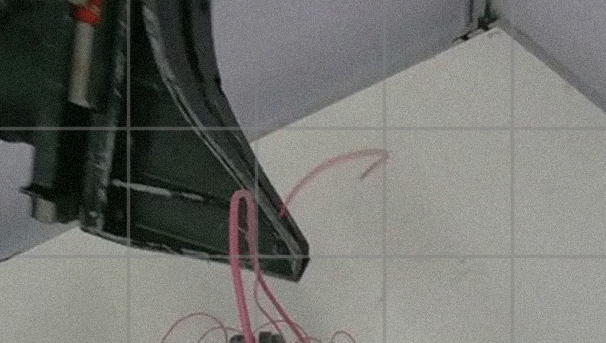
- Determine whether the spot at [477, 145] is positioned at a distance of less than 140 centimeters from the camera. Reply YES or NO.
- YES
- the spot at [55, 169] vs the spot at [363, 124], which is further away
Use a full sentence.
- Out of the spot at [55, 169] and the spot at [363, 124], the one further from the camera is the spot at [363, 124].
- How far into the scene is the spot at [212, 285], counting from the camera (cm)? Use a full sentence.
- The depth at the spot at [212, 285] is 68.3 centimeters.
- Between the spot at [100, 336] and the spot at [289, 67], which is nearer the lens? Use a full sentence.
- Of the spot at [289, 67] and the spot at [100, 336], the shallower in depth is the spot at [100, 336].
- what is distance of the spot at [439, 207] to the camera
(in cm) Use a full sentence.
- The spot at [439, 207] lies at roughly 70.6 centimeters from the camera.
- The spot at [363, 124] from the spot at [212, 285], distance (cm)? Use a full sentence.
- As the crow flies, the spot at [363, 124] to the spot at [212, 285] is 25.5 centimeters.
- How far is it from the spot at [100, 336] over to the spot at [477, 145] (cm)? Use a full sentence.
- A string stretched from the spot at [100, 336] to the spot at [477, 145] would measure 43.3 centimeters.
